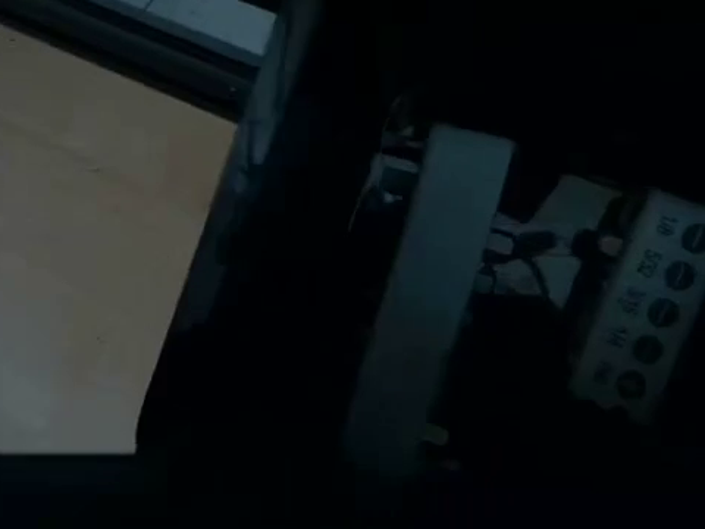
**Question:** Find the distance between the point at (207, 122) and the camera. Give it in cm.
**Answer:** I'd estimate 18.5 cm.

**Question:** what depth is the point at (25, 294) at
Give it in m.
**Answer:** Around 0.154 m.

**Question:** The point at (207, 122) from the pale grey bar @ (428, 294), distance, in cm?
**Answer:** Estimated: 13.8 cm.

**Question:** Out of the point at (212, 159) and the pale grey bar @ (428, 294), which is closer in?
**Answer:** It's the pale grey bar @ (428, 294).

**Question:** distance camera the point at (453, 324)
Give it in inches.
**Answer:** I'd say 3.3 in.

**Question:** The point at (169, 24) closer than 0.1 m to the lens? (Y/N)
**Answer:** N

